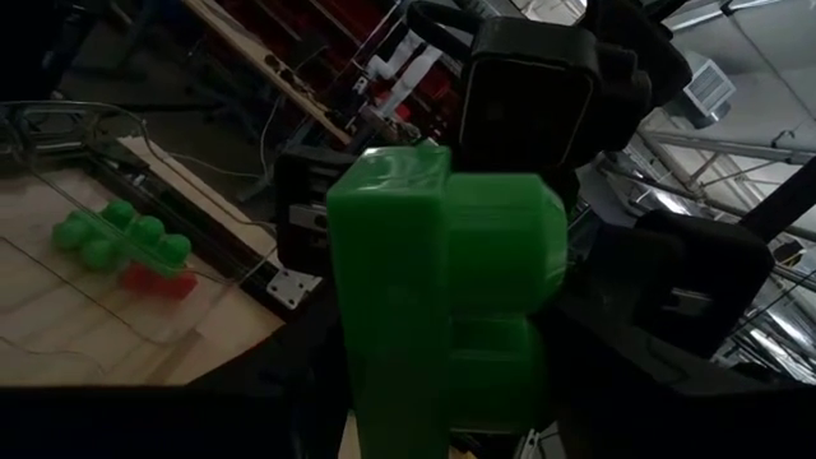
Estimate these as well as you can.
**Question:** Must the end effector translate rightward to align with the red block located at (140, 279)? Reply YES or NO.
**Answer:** NO

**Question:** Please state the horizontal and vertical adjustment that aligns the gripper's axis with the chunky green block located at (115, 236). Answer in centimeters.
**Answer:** left by 31.3 centimeters, down by 9.0 centimeters

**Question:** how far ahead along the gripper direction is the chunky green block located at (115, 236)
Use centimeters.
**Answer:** about 29.4 centimeters

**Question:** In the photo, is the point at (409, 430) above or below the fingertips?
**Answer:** below

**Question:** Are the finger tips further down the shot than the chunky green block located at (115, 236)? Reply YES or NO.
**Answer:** YES

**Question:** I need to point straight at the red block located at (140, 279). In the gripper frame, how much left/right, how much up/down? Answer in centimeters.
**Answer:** left by 29.5 centimeters, down by 13.7 centimeters

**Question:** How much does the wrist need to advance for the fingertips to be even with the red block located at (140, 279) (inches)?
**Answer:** about 11.4 inches

